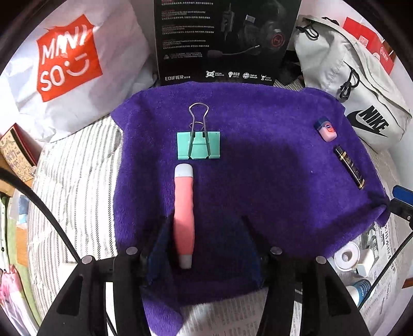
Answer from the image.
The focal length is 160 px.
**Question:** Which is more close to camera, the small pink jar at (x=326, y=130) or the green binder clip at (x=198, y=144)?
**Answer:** The closer one is the green binder clip.

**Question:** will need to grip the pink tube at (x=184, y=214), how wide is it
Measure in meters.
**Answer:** Around 0.016 m across.

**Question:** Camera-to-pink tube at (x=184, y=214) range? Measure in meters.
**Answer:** Roughly 0.121 m.

